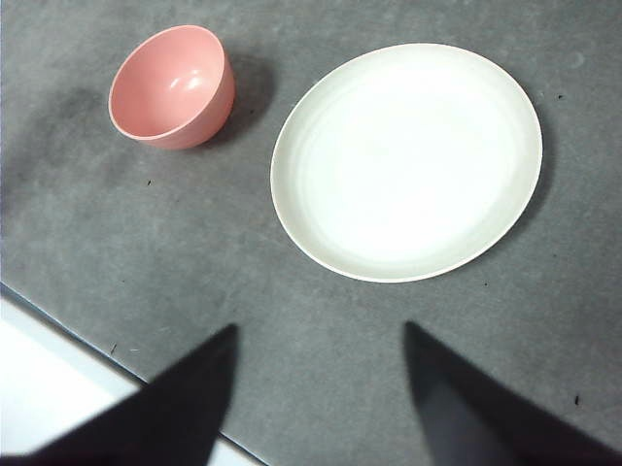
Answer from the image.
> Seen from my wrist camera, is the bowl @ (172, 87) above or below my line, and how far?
Jog 1.8 inches up.
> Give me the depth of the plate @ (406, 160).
Its depth is about 13.7 inches.
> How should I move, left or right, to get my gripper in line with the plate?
It's right for the plate.
